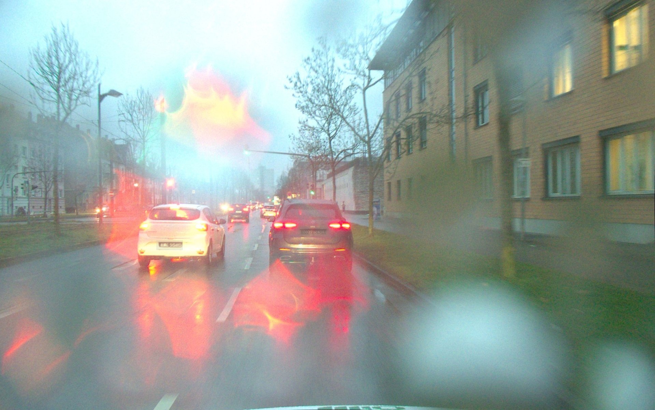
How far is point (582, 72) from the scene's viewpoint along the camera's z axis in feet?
60.7

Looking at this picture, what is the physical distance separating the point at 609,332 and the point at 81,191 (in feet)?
224

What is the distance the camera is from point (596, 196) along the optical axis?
1777 centimetres

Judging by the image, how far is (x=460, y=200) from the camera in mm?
30680

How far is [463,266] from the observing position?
1162 centimetres

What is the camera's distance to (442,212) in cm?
3257

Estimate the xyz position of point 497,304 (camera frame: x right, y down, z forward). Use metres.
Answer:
(2.26, 1.35, 7.59)

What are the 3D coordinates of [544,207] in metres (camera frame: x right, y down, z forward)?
(8.16, 0.22, 21.21)

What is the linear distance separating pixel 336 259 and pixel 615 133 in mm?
10636

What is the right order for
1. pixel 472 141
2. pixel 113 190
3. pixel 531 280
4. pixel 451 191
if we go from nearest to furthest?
pixel 531 280 → pixel 472 141 → pixel 451 191 → pixel 113 190

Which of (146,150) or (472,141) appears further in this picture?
(146,150)

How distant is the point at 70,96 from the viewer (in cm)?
2200

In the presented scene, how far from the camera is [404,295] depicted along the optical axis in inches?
374

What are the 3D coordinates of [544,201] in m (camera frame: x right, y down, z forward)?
(8.11, -0.02, 21.12)

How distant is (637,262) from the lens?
11825 mm

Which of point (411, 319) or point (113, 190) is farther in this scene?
point (113, 190)

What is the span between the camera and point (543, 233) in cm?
2126

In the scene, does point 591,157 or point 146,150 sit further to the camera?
point 146,150

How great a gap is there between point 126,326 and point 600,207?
14.4 metres

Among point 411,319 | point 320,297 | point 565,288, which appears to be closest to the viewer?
point 411,319

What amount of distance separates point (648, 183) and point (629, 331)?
12.2m

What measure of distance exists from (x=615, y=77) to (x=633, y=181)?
10.3 feet

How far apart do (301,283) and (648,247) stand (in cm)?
973
